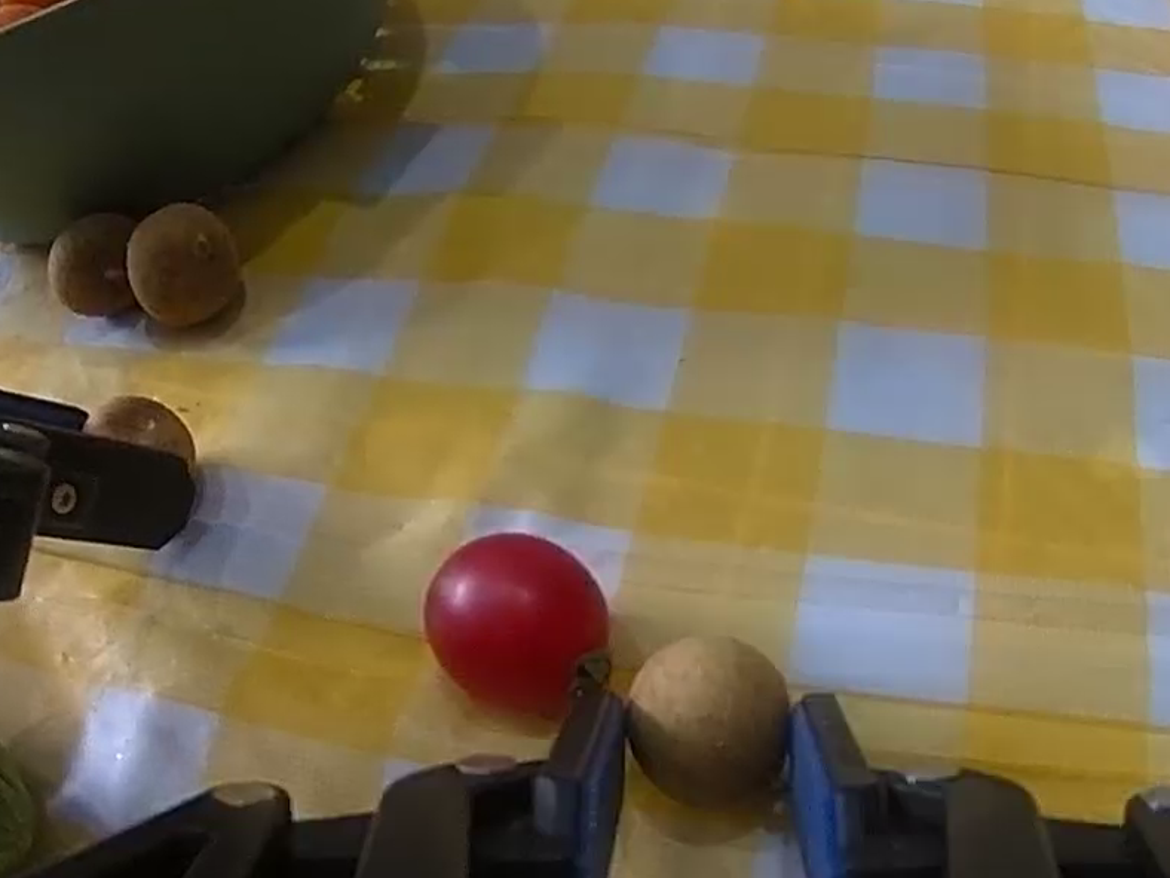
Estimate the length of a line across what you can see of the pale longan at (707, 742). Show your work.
True size ≈ 2.3 cm
Opposite edges: (707, 636), (707, 808)
Size in the image = 808 − 636 = 172 px
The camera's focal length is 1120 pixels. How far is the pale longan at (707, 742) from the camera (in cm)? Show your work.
Depth = focal length × true size / size in the image = 1120 × 2.3 / 172 = 15.0 cm
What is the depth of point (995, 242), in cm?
24.5
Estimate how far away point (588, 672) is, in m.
0.172
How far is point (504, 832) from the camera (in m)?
0.097
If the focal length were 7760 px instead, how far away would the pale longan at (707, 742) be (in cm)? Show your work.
Depth = focal length × true size / size in the image = 7760 × 2.3 / 172 = 103.8 cm
